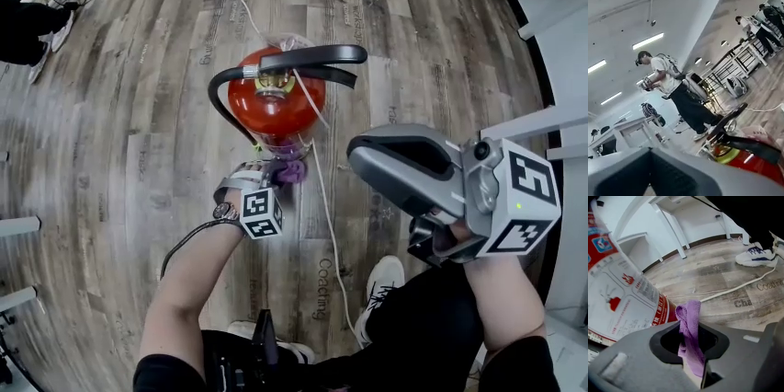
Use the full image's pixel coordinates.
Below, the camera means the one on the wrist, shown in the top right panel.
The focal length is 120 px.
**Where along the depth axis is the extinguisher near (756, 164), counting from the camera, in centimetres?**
Around 16.2 centimetres.

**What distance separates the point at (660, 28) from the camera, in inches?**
Somewhere near 170.5 inches.

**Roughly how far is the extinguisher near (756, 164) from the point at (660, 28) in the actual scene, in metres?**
~5.111 metres

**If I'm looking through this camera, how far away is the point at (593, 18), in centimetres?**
Somewhere near 209.8 centimetres.

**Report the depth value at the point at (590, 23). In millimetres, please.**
I'd say 2095 millimetres.

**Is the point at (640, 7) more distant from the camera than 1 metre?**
Yes.

